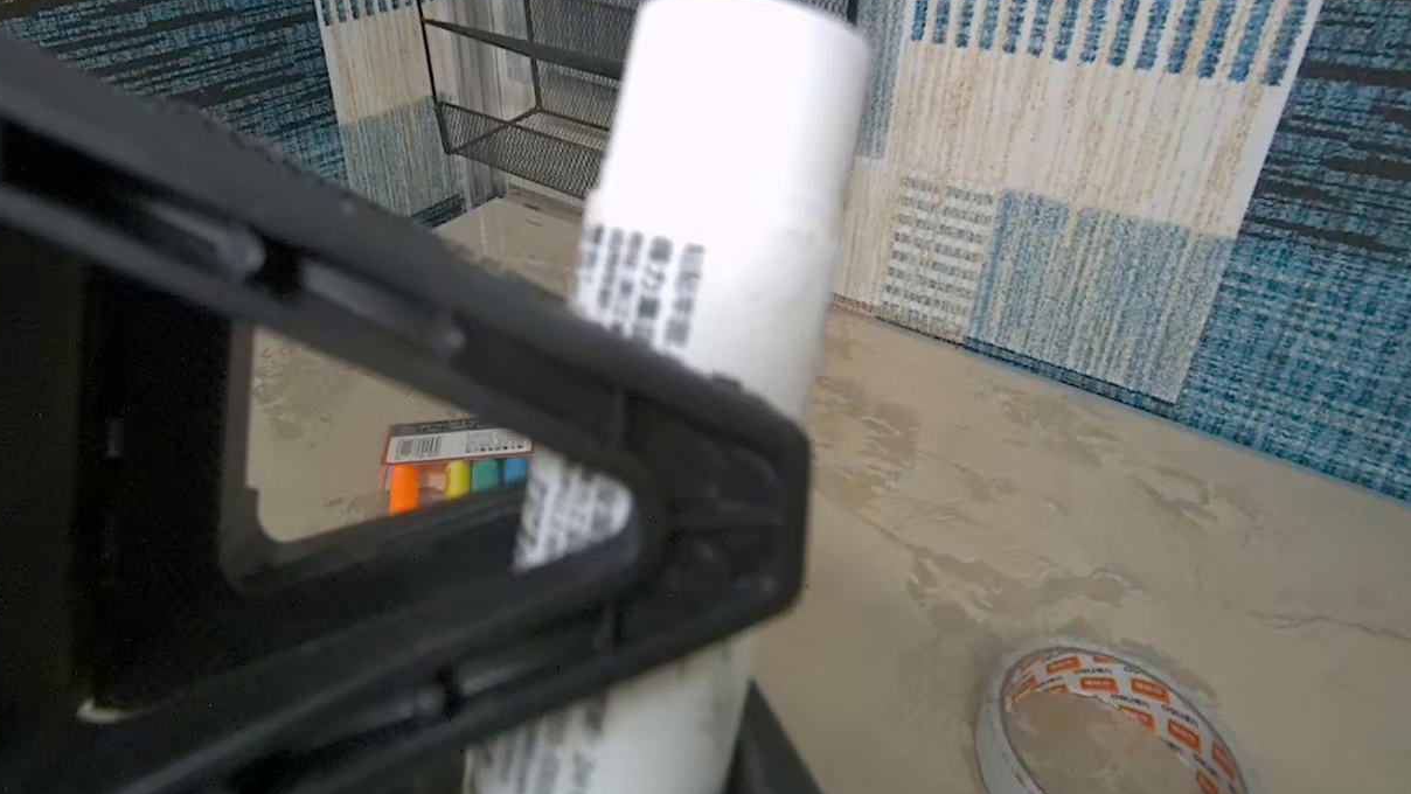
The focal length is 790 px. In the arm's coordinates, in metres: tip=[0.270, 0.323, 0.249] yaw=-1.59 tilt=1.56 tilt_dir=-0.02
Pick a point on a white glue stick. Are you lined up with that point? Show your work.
White glue stick: at (713, 207)
Going straight down, the gripper lands at: (579, 733)
Error right in the image ≈ 0.013 m
Error up in the image ≈ 0.000 m
Image right, in the arm's axes = (cos(yaw), sin(yaw)) = (cos(-1.59), sin(-1.59)) = (-0.019, -1.000)
Image up, in the arm's axes = (-sin(yaw), cos(yaw)) = (1.000, -0.019)
Move = error right × image right + error up × image up = 0.013 × (-0.019, -1.000) + 0.000 × (1.000, -0.019) = (0.000, -0.013) m
New position = tip + move = (0.270, 0.323) + (0.000, -0.013) = (0.270, 0.310) m
Length of the move = √(0.000² + (-0.013)²) = 0.013 m
Lined up (within 0.02 m)? 0.013 < 0.02, so yes
